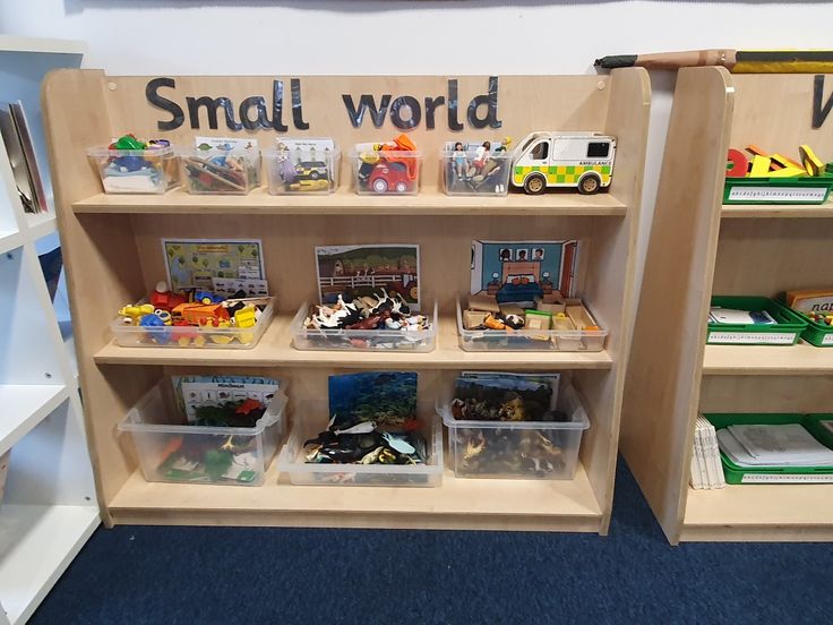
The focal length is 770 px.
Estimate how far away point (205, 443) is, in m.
2.08
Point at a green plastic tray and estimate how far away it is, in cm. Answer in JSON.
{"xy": [753, 331], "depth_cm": 193.2}
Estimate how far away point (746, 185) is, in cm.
174.6
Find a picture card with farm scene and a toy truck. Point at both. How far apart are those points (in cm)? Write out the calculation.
Picture card with farm scene: pixel (368, 272), depth ≈ 206.2 cm
Toy truck: pixel (564, 162), depth ≈ 180.9 cm
Difference in the image plane ≈ 53.4 cm
Depth difference = 206.2 − 180.9 = 25.3 cm
Straight-line distance = √(difference in the image plane² + depth difference²) = √(53.4² + 25.3²) = 59.1 cm
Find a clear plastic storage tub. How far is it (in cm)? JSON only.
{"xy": [216, 441], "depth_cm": 208.1}
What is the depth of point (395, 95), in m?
1.88
